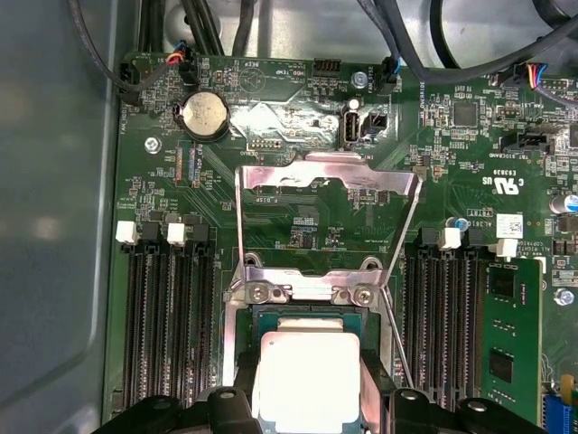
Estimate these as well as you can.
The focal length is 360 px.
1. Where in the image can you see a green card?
<516, 325>
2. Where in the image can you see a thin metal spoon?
not visible
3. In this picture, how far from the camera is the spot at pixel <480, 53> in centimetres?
18.6
